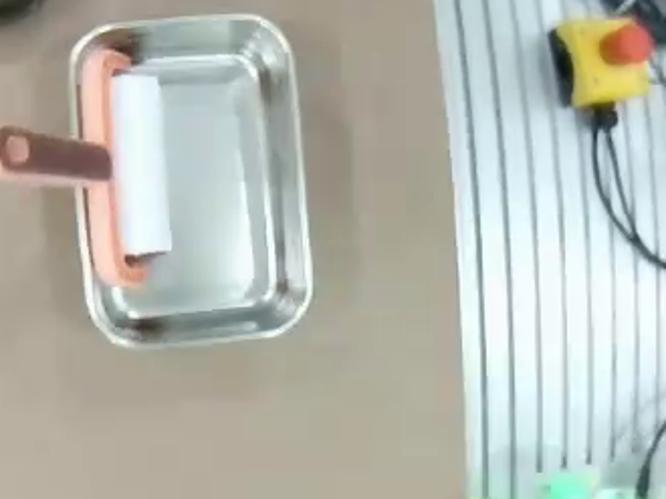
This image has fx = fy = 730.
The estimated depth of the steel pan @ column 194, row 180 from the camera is 450 millimeters.
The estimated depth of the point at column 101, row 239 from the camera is 385 millimeters.
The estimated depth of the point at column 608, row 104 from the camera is 663 millimeters.
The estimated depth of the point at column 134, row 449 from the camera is 441 millimeters.
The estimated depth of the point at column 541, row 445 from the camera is 677 millimeters.
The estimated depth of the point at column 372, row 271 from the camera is 480 millimeters.
